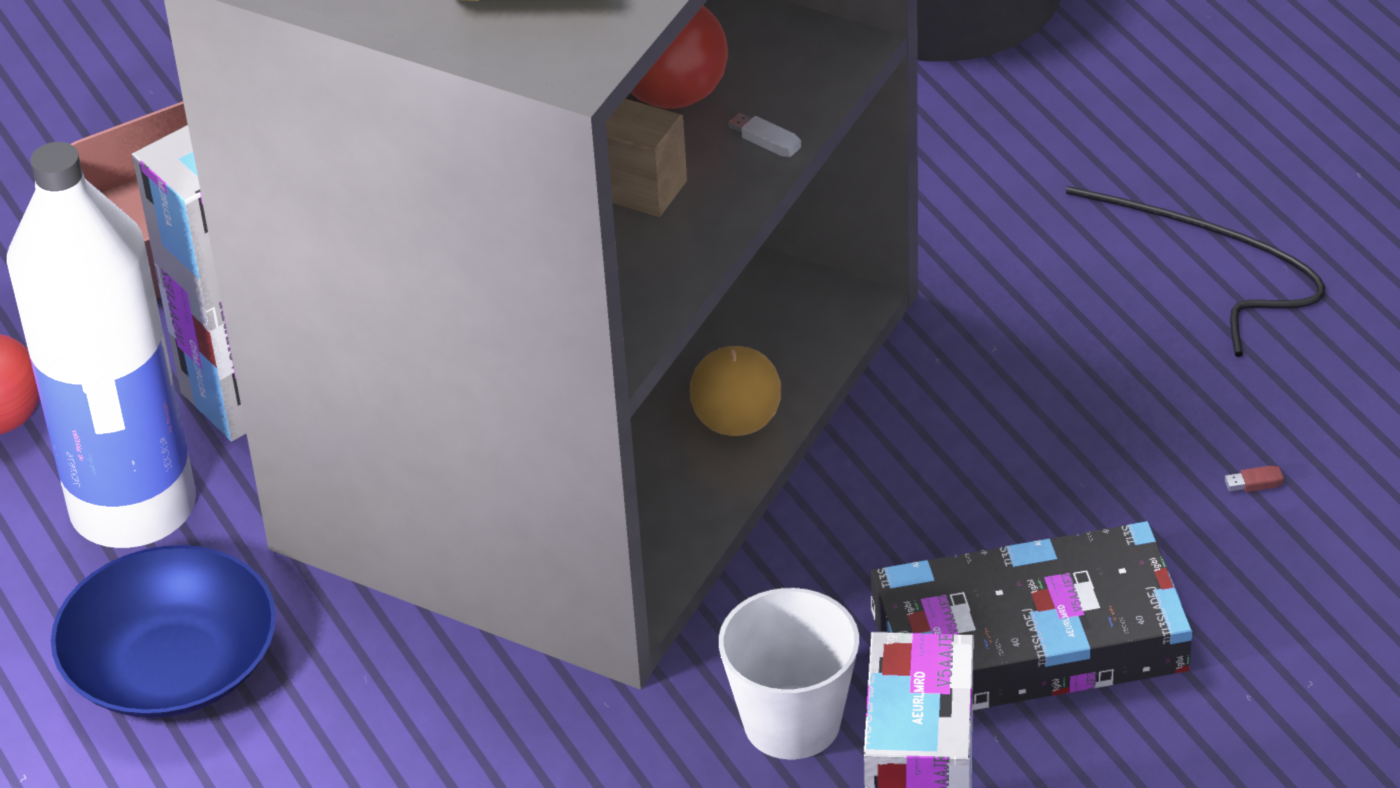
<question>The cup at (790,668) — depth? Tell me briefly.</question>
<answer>2.29m or so.</answer>
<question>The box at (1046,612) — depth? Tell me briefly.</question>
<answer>2.28m or so.</answer>
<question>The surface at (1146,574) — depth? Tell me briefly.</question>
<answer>2.30m or so.</answer>
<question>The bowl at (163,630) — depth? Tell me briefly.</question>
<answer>2.35m or so.</answer>
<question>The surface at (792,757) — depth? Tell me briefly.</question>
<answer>2.25m or so.</answer>
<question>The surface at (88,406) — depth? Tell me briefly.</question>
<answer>2.32m or so.</answer>
